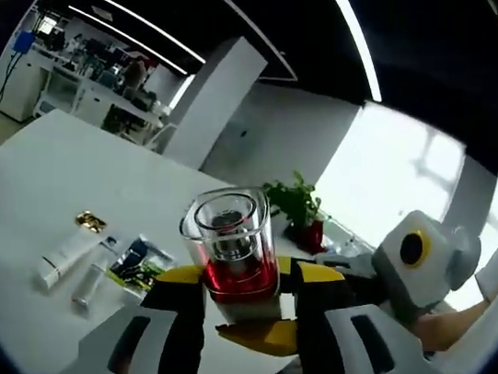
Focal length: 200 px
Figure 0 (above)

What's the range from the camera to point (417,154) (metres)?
1.80m

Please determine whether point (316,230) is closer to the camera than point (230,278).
no

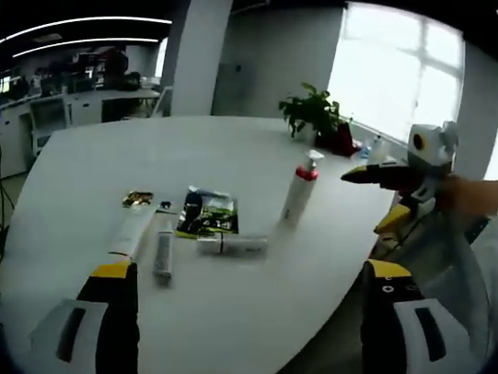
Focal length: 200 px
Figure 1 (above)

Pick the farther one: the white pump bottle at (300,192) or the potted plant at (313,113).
the potted plant

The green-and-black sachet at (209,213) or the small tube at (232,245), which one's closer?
the small tube

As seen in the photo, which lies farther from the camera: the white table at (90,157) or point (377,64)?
point (377,64)

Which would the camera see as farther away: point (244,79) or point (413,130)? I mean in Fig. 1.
point (244,79)

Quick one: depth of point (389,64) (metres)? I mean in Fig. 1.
1.57m

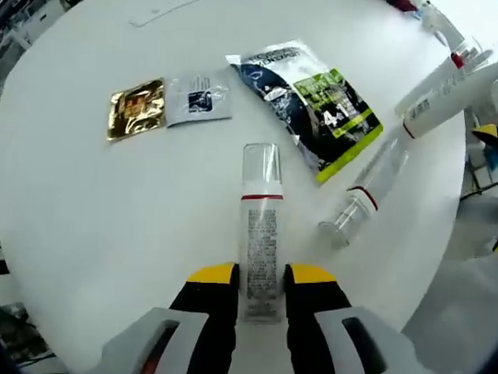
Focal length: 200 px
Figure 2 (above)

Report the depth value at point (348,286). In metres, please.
0.15m

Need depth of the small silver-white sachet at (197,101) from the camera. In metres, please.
0.17m

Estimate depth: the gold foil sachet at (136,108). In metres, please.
0.16m

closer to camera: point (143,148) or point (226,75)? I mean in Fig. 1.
point (143,148)

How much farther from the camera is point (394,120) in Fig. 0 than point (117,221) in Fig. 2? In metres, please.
1.95m

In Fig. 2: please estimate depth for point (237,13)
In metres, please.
0.21m

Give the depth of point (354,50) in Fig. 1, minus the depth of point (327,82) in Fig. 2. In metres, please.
1.65m

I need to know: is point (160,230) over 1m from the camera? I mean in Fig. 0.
no

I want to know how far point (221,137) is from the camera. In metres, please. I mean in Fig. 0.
4.10m

